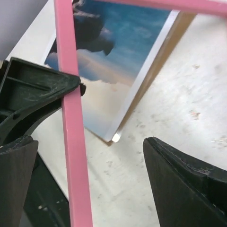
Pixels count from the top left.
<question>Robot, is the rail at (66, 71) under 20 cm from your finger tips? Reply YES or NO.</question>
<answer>YES</answer>
